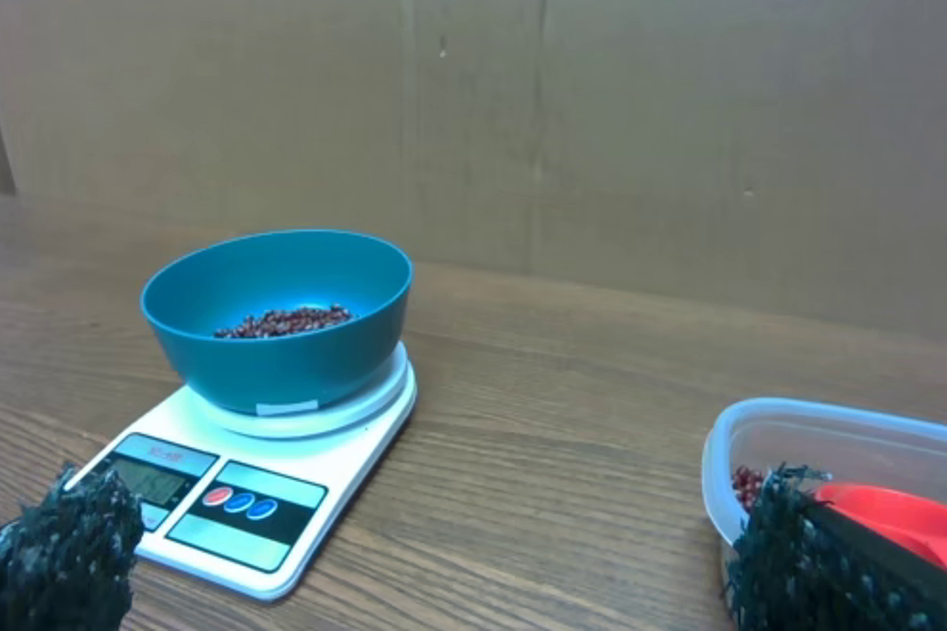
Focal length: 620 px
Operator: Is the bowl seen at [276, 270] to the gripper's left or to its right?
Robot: Left.
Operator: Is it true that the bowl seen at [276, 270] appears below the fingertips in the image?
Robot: No.
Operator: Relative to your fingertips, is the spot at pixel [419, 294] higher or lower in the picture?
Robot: Higher.
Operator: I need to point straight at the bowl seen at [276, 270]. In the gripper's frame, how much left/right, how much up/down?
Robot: Left: 5.2 inches, down: 4.5 inches.
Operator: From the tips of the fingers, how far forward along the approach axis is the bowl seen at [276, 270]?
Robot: ~14.2 inches.
